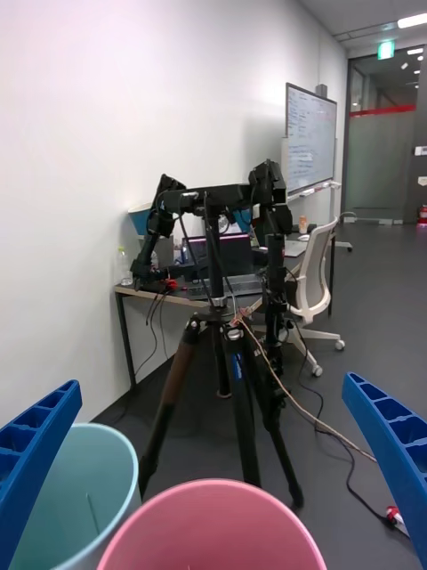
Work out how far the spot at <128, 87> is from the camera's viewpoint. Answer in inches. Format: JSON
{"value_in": 70.6}
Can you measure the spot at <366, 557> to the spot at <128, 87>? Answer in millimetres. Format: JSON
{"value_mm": 2261}
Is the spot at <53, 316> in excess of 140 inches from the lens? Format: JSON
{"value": false}
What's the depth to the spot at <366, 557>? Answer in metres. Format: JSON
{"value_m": 1.181}
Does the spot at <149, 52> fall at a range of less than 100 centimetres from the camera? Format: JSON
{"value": false}
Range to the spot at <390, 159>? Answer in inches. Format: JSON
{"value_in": 220.7}
